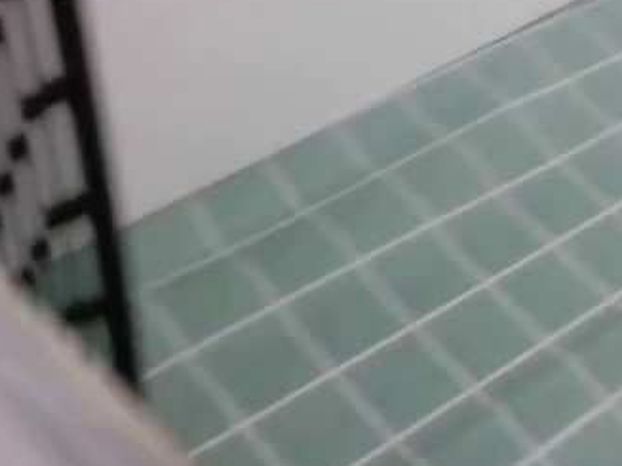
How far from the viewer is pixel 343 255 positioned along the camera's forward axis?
1.928 feet

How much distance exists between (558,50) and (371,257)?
0.24 meters

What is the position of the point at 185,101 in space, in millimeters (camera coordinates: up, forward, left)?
(62, 555, 59)

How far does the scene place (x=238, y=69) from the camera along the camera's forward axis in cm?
56.8

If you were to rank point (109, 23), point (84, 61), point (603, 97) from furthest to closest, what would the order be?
point (603, 97), point (109, 23), point (84, 61)

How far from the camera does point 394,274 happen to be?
58.5 centimetres

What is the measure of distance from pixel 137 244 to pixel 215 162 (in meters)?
0.07

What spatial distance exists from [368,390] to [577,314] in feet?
0.43

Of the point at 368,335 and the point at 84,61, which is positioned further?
the point at 368,335

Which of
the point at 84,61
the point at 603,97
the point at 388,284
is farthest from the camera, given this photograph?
the point at 603,97

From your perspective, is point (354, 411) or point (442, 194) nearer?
point (354, 411)

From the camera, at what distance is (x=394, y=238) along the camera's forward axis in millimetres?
603

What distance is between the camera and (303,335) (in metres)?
0.55

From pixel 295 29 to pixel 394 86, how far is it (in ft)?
0.40

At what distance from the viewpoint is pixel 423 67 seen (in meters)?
0.69

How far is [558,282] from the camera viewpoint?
0.60 metres

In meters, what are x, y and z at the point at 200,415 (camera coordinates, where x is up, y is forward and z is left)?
(-0.080, 0.508, 0.048)

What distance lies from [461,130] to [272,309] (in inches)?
7.30

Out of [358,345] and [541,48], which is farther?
[541,48]

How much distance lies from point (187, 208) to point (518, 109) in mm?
225

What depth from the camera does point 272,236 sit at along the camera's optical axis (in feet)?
1.93

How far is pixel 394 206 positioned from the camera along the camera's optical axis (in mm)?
619

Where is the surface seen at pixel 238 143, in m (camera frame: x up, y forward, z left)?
(0.047, 0.611, 0.038)
